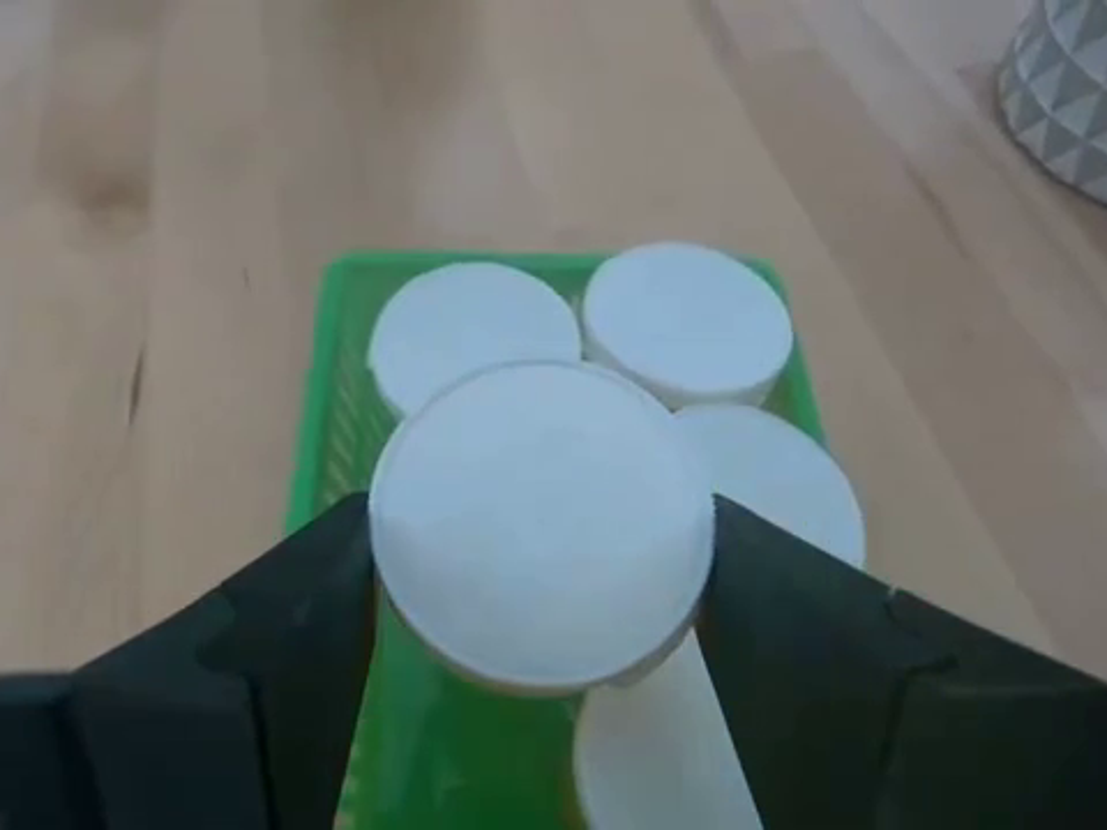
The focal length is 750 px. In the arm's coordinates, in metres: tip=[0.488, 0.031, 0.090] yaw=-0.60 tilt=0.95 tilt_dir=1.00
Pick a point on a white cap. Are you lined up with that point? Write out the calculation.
White cap: at (540, 510)
Going straight down, the gripper lands at: (531, 540)
Offset right in the image ≈ 0.001 m
Offset up in the image ≈ -0.001 m
Image right, in the arm's axes = (cos(yaw), sin(yaw)) = (cos(-0.60), sin(-0.60)) = (0.825, -0.565)
Image up, in the arm's axes = (-sin(yaw), cos(yaw)) = (0.565, 0.825)
Move = offset right × image right + offset up × image up = 0.001 × (0.825, -0.565) + (-0.001) × (0.565, 0.825) = (0.000, -0.001) m
Target = tip + move = (0.488, 0.031) + (0.000, -0.001) = (0.488, 0.030) m
Length of the move = √(0.000² + (-0.001)²) = 0.001 m
Lined up (within 0.02 m)? 0.001 < 0.02, so yes
